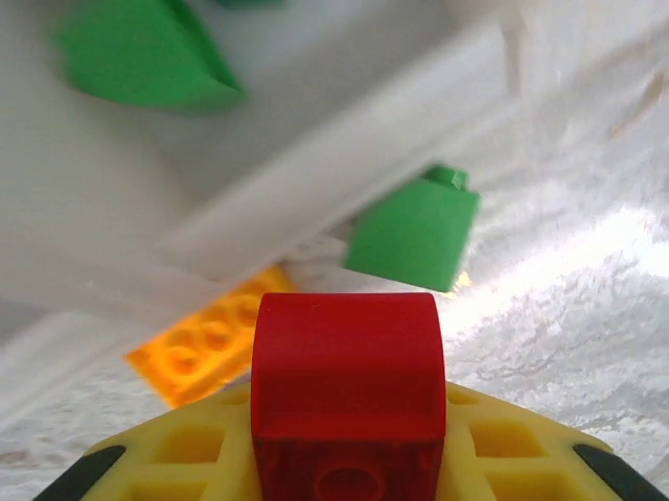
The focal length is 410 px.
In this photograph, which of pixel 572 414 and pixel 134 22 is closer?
pixel 134 22

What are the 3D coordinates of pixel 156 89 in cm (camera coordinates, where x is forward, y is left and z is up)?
(10.1, 4.6, 4.0)

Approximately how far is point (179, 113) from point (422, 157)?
81 mm

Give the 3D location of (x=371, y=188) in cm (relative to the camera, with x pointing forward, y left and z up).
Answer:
(10.5, -0.8, 1.6)

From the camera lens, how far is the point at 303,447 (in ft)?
0.215

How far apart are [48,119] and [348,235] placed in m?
0.089

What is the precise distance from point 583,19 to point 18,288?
134 millimetres

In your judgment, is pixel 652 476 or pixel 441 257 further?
pixel 652 476

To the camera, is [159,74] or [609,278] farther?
[609,278]

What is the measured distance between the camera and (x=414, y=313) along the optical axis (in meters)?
0.073

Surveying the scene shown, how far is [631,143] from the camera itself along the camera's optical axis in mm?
130

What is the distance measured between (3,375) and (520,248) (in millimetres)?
165

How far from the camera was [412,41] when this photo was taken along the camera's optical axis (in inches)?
4.85

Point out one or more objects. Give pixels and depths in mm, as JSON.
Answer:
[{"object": "red lego", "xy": [349, 364], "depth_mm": 67}]

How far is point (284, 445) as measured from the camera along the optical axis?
0.210 ft

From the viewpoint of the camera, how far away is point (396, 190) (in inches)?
4.20

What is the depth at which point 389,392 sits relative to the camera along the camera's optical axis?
0.067 m

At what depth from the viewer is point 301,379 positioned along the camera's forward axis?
0.067 metres
